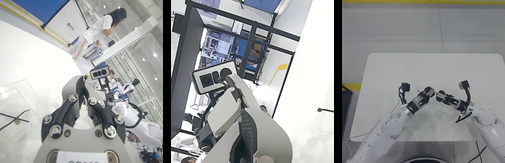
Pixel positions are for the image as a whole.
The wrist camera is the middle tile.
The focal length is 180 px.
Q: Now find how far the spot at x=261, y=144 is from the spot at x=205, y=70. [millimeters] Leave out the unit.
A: 186
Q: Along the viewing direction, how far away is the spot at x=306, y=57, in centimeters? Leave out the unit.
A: 51.3
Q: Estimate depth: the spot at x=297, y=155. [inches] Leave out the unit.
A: 14.4
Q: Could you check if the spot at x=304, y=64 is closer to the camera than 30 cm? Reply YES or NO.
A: NO
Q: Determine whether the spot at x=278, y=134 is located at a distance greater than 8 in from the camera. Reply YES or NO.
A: NO
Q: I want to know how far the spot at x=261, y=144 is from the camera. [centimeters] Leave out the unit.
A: 8.9
